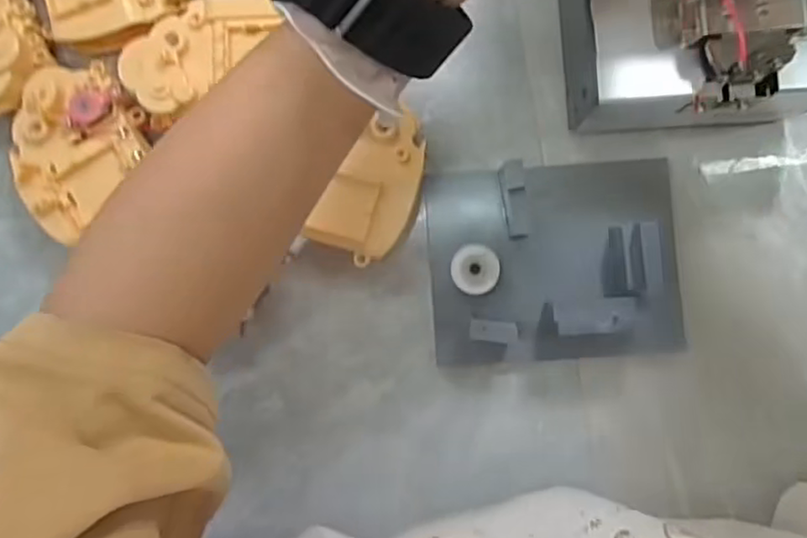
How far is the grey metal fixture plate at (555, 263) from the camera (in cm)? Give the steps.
Endpoints: (427, 258), (677, 260)
Real size ≈ 13.3 cm
Apparent size = √((677 − 427)² + (260 − 258)²) = 250 px
Focal length ≈ 660 px
Depth = focal length × real size / apparent size = 660 × 13.3 / 250 = 35.1 cm
